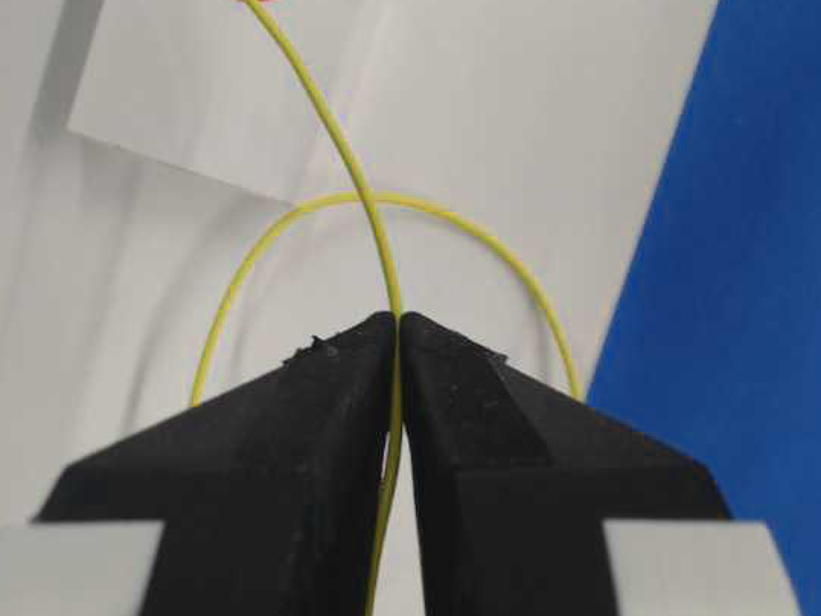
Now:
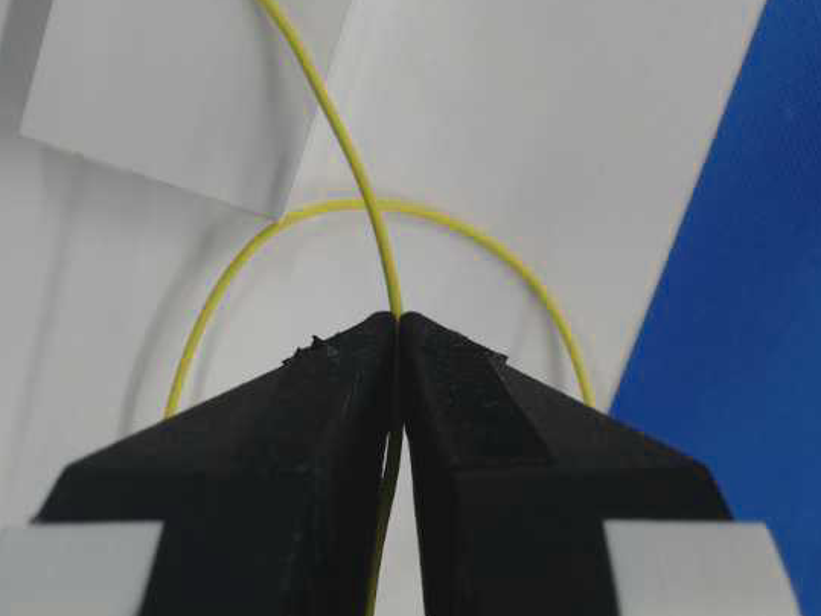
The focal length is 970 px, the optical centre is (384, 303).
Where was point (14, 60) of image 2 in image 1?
[63, 65]
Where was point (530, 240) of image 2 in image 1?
[518, 233]
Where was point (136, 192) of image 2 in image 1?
[167, 184]
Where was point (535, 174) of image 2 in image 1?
[522, 174]
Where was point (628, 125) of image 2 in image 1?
[604, 132]
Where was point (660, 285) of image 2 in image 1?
[635, 278]
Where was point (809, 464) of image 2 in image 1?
[775, 447]
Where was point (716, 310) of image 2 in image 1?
[686, 301]
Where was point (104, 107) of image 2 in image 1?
[145, 101]
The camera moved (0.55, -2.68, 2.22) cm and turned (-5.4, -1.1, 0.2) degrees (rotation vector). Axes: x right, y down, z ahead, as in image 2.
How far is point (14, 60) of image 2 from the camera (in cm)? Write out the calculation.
Same point in image 1: (63, 65)
Lens distortion: small
With the camera's turn undone = (63, 65) rotated by (5.4, 1.1, -0.2) degrees = (74, -32)
Parallax in y = -32 - 60 = -92 px
Pixels from centre = -32 - 303 = -335 px
Depth = (focal length · move down - pixels from centre · move ahead) / parallax = (970 · (-2.68) - (-335) · 2.22) / (-92) = (-2599.6 - (-743.7)) / (-92) = -1855.9 / (-92) = 20.2 cm
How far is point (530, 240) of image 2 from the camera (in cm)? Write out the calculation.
Same point in image 1: (518, 233)
Lens distortion: small
With the camera's turn undone = (518, 233) rotated by (5.4, 1.1, -0.2) degrees = (538, 139)
Parallax in y = 139 - 240 = -101 px
Pixels from centre = 139 - 303 = -164 px
Depth = (focal length · move down - pixels from centre · move ahead) / parallax = (970 · (-2.68) - (-164) · 2.22) / (-101) = (-2599.6 - (-364.08)) / (-101) = -2235.52 / (-101) = 22.1 cm
